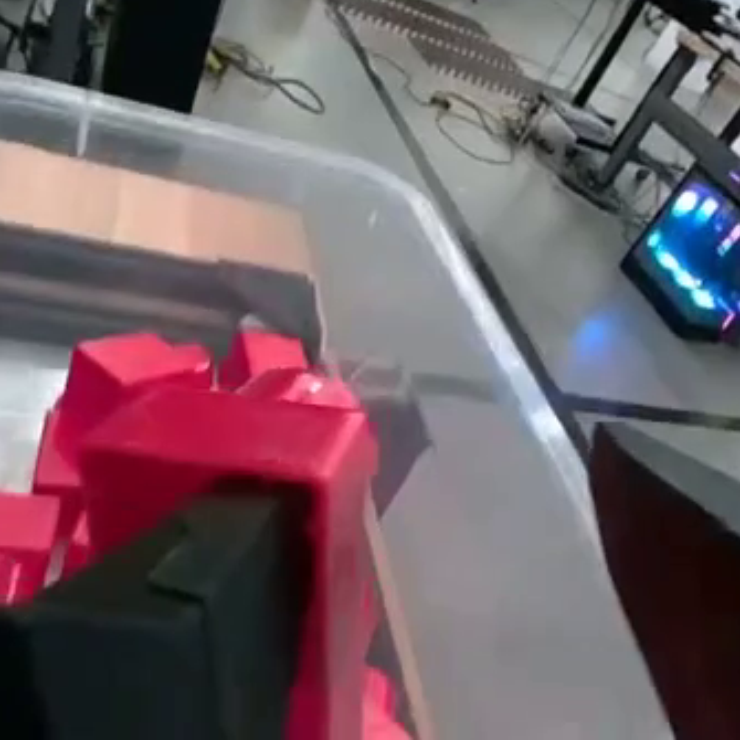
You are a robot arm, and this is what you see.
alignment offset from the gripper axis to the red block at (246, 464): Left by 3 centimeters, up by 1 centimeter
